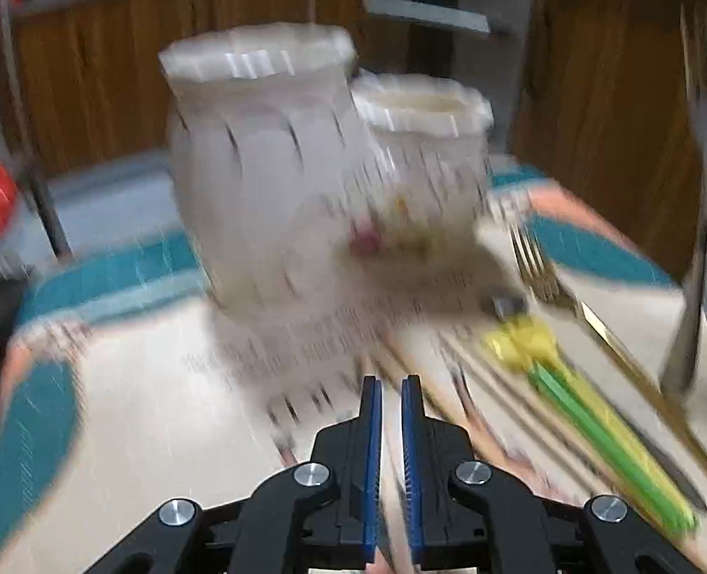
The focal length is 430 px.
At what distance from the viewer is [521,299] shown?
239 millimetres

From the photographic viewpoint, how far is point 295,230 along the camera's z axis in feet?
0.58

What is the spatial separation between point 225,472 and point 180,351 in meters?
0.07

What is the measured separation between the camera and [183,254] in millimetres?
262

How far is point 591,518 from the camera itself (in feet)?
0.20

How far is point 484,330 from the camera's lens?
221 millimetres

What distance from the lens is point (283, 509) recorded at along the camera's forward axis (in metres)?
0.07

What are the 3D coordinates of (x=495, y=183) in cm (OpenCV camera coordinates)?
(12.0, -8.8, 34.4)

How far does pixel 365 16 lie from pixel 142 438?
1211 mm

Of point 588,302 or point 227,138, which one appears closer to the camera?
point 227,138

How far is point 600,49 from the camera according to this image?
47.8 cm

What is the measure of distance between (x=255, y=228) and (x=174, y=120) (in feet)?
0.19

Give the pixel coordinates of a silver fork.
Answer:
(688, 341)

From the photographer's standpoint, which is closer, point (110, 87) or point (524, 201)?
point (524, 201)

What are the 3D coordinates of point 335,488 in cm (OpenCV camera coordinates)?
(-0.4, 3.9, 7.8)

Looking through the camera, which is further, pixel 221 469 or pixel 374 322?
pixel 374 322

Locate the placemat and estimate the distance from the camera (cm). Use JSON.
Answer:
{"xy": [127, 423], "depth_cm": 17.1}

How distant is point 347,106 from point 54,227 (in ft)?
2.63

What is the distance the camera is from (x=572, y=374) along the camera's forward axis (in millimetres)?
183
